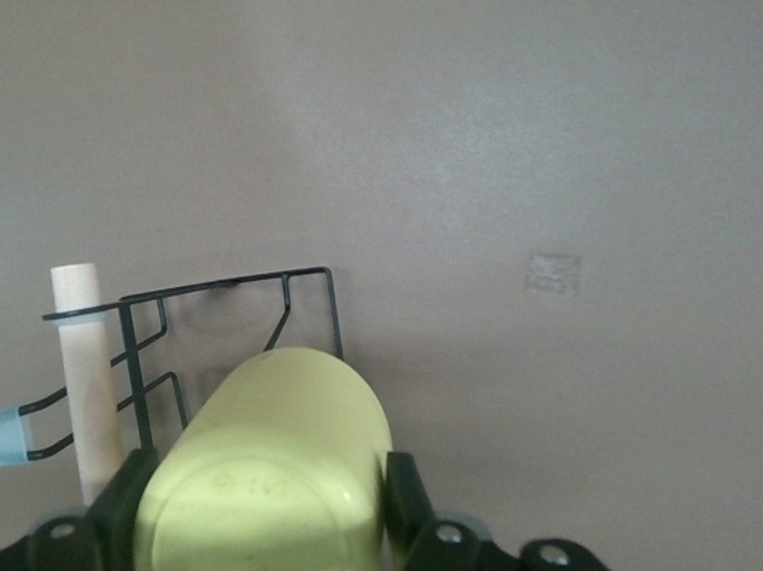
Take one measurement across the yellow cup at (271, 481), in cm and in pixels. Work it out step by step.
Actual span ≈ 5.6 cm
Edges: (149, 481), (381, 481)
Span in the image = 381 - 149 = 232 px
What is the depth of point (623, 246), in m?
0.31
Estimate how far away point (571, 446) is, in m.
0.32
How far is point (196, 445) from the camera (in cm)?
12.7
